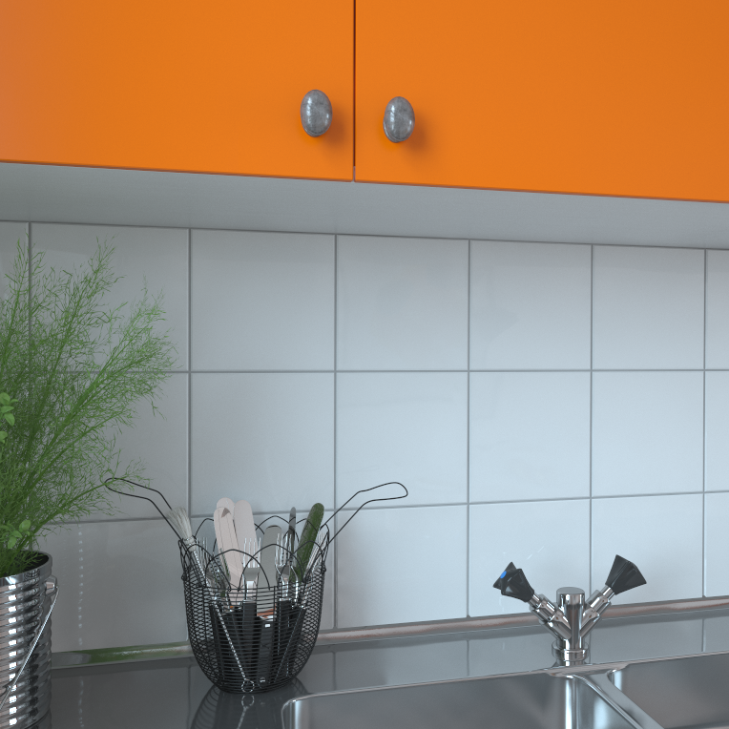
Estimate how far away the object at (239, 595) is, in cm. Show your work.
Edges: (238, 501), (233, 691)
Actual size ≈ 23.3 cm
Size in pixels = √((238 − 233)² + (691 − 501)²) = 190 px
Focal length ≈ 850 px
Distance from the camera = focal length × actual size ÷ size in pixels = 850 × 23.3 ÷ 190 = 104.2 cm
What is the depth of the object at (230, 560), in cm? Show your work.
Edges: (221, 499), (238, 602)
Actual size ≈ 13.0 cm
Size in pixels = √((238 − 221)² + (602 − 499)²) = 104 px
Distance from the camera = focal length × actual size ÷ size in pixels = 850 × 13.0 ÷ 104 = 106.2 cm
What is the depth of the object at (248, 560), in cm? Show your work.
Edges: (243, 499), (254, 607)
Actual size ≈ 13.5 cm
Size in pixels = √((254 − 243)² + (607 − 499)²) = 109 px
Distance from the camera = focal length × actual size ÷ size in pixels = 850 × 13.5 ÷ 109 = 105.3 cm
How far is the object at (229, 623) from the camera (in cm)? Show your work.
Edges: (242, 570), (242, 691)
Actual size ≈ 14.4 cm
Size in pixels = 691 − 570 = 121 px
Distance from the camera = focal length × actual size ÷ size in pixels = 850 × 14.4 ÷ 121 = 101.2 cm
